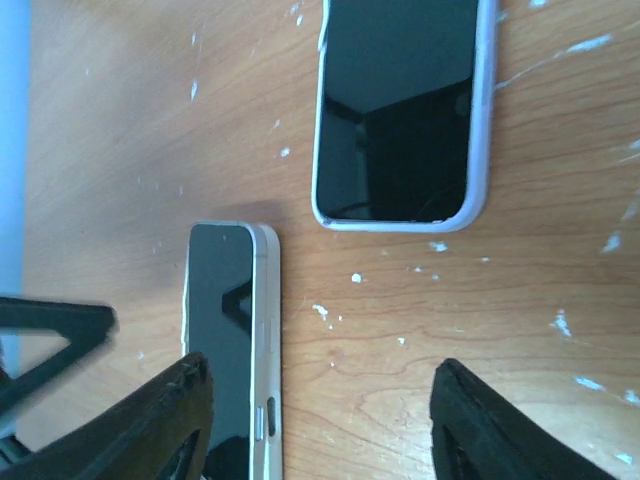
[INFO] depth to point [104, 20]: 385 mm
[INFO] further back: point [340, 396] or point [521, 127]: point [340, 396]
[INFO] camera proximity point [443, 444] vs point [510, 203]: point [443, 444]
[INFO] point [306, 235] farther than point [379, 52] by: 36 mm
